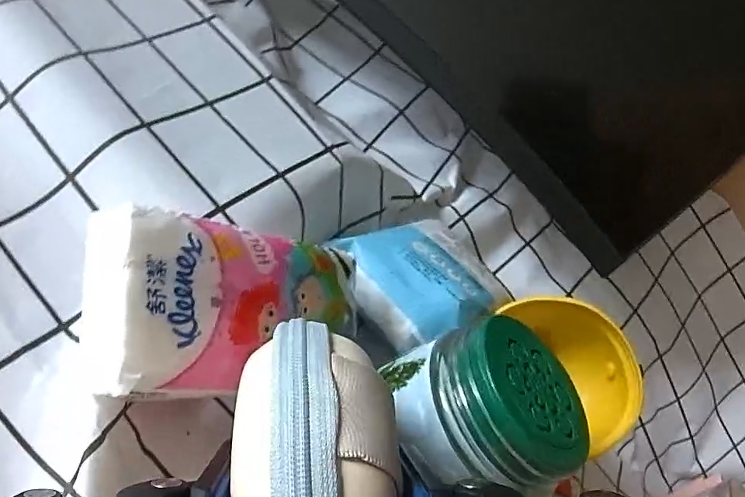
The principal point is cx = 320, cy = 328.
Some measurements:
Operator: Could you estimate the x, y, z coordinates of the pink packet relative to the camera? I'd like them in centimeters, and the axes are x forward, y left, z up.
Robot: [16.6, 4.2, 0.8]
